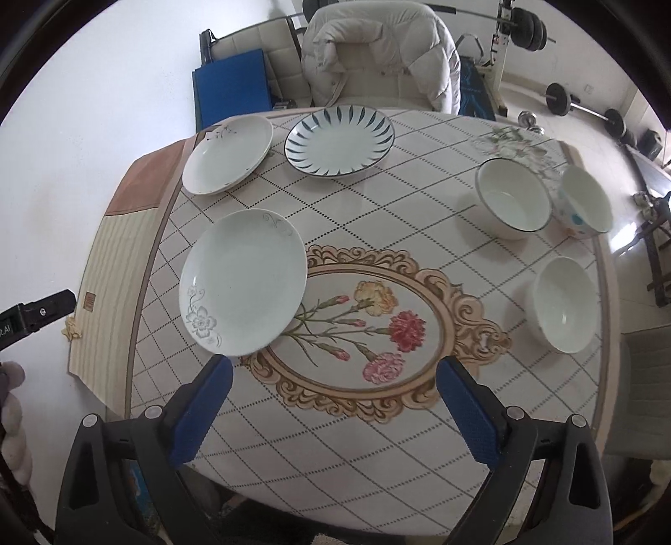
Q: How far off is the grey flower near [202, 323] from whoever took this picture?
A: Approximately 332 millimeters
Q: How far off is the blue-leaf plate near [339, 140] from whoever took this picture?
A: Approximately 385 millimeters
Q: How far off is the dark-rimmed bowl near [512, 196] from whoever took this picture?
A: Approximately 298 millimeters
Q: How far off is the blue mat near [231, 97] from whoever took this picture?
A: Approximately 738 millimeters
